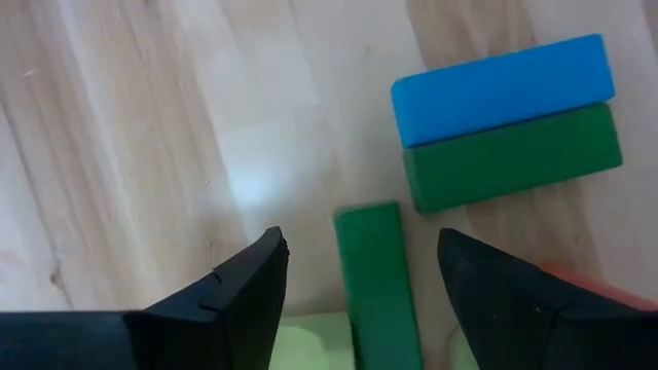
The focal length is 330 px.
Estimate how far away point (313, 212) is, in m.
0.133
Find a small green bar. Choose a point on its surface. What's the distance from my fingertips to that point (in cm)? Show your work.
Where the fingertips would meet: at (363, 247), depth ≈ 11.0 cm
Small green bar: at (374, 269), depth ≈ 12.1 cm
Forward = object depth − fingertip depth = 12.1 − 11.0 = 1.1 cm
Right of the fingertips ≈ 0.5 cm
Down from the fingertips ≈ 1.0 cm
Distance = √(forward² + right² + down²) = √(1.1² + 0.5² + 1.0²) = 1.6 cm
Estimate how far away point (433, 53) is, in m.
0.132
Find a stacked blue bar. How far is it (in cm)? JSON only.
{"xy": [501, 87], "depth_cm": 11.9}
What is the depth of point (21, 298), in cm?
13.3
